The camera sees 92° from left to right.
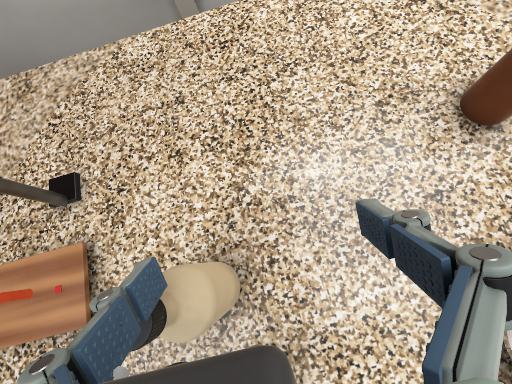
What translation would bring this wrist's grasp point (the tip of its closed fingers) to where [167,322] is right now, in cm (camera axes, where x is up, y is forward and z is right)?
(-6.2, 1.7, -6.7)

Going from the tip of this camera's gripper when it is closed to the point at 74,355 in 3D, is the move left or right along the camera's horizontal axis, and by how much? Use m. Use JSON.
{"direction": "left", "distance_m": 0.074}

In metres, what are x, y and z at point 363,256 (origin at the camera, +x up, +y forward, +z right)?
(-0.088, 0.337, 0.147)

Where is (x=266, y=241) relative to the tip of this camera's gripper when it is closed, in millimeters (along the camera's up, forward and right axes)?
(-36, 191, 14)

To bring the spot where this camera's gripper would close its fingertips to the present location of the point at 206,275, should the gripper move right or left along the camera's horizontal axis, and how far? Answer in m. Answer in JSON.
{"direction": "left", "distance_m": 0.049}

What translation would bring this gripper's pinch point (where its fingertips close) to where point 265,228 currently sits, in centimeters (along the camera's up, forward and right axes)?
(-1.7, 19.6, 1.3)

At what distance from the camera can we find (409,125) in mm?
374

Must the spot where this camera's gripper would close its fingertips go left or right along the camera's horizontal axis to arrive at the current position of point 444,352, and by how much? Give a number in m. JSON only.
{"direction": "right", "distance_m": 0.045}

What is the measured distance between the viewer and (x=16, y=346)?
14.55 inches

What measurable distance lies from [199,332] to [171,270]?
0.201 ft

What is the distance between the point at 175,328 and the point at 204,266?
0.069 m

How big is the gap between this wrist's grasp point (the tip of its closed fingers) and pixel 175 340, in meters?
0.131

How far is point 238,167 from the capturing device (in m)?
0.394

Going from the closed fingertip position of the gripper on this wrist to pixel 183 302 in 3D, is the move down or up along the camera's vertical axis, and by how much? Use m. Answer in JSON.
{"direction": "down", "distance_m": 0.057}

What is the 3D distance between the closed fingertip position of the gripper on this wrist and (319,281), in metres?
0.207

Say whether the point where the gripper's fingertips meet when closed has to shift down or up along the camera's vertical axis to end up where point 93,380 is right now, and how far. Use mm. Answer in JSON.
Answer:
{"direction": "down", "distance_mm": 42}

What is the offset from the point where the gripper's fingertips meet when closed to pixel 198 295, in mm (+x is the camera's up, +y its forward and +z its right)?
(-56, 52, -52)

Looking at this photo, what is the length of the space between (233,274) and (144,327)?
178 mm

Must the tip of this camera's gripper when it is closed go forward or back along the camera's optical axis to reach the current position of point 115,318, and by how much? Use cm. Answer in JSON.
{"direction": "back", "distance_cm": 4.8}

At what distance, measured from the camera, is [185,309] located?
208 mm
